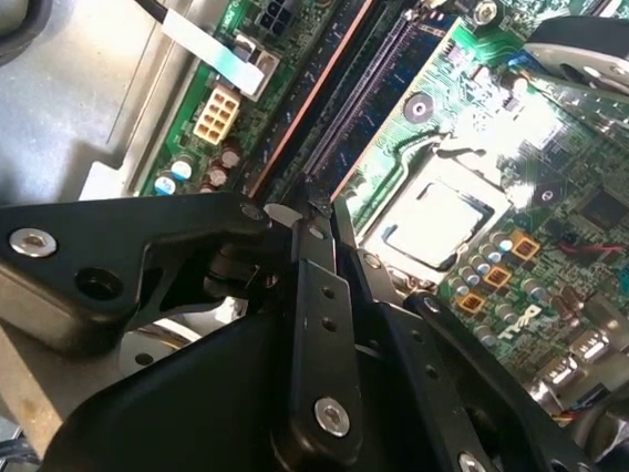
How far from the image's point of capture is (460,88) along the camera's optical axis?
170 millimetres

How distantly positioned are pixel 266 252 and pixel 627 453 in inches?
7.05

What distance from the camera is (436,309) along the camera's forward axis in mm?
116

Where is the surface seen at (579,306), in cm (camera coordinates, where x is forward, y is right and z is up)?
(23.5, 14.0, -3.7)

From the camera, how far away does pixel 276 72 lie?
15.8cm

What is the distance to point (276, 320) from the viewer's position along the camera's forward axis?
88mm

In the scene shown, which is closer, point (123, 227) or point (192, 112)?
point (123, 227)

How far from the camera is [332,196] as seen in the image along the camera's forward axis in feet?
0.52

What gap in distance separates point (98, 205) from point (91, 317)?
2.9 centimetres

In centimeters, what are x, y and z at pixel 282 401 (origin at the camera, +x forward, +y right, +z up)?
(6.5, -0.5, -2.5)

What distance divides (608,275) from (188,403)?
23.5 centimetres

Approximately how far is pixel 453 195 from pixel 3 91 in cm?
19.0

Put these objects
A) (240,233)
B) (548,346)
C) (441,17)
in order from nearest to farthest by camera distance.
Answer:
1. (240,233)
2. (441,17)
3. (548,346)

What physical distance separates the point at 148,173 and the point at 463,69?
0.428ft

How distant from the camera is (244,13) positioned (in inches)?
5.89

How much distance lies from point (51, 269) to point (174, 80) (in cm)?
12.5

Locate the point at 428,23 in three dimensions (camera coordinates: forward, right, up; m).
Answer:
(0.146, 0.038, 0.071)

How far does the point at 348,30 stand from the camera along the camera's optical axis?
127 mm

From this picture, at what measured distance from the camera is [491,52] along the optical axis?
165 mm

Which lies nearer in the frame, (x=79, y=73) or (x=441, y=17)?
(x=441, y=17)

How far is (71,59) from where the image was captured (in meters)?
0.17

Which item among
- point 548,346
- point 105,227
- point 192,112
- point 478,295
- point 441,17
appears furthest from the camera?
point 548,346

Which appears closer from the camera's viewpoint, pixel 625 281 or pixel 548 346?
pixel 625 281
